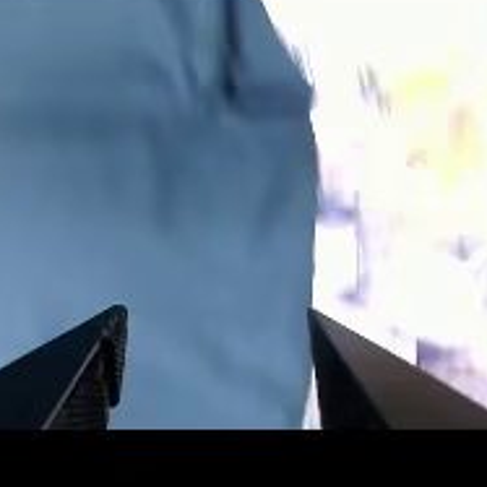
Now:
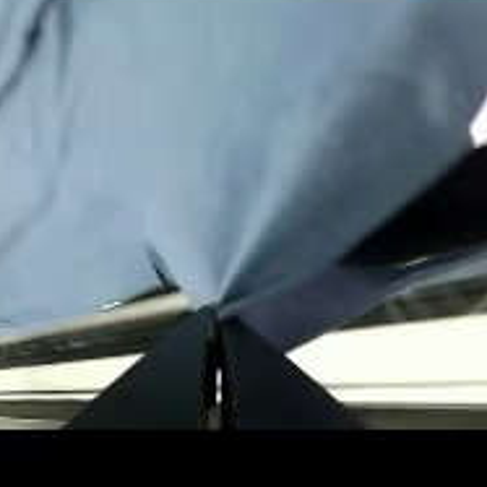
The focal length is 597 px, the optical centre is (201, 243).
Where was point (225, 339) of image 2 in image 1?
on the gripper
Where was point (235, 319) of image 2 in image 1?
on the gripper
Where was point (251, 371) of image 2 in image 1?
on the gripper
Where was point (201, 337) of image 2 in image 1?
on the gripper
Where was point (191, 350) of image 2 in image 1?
on the gripper
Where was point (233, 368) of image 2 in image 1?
on the gripper
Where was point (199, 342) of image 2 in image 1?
on the gripper
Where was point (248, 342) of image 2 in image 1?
on the gripper
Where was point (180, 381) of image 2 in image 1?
on the gripper
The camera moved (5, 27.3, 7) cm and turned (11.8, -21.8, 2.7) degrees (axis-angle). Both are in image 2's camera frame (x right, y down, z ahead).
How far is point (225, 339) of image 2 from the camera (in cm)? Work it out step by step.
Same point in image 1: it moves with the camera, so can't triangulate
Depth ≈ 14.0 cm
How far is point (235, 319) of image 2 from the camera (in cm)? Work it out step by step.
Same point in image 1: it moves with the camera, so can't triangulate
Depth ≈ 15.4 cm
